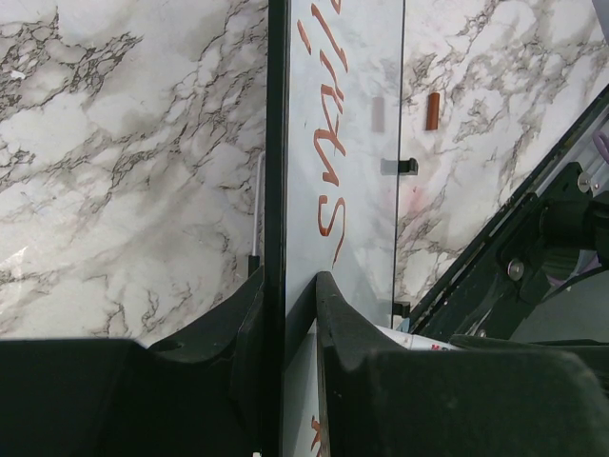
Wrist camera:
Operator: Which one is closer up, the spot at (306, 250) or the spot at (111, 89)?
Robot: the spot at (306, 250)
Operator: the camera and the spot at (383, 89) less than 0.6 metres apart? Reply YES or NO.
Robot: YES
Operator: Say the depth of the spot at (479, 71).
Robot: about 0.45 metres
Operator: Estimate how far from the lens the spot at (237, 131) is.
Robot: about 0.33 metres
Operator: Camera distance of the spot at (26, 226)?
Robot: about 0.27 metres
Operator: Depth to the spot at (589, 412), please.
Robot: about 0.03 metres
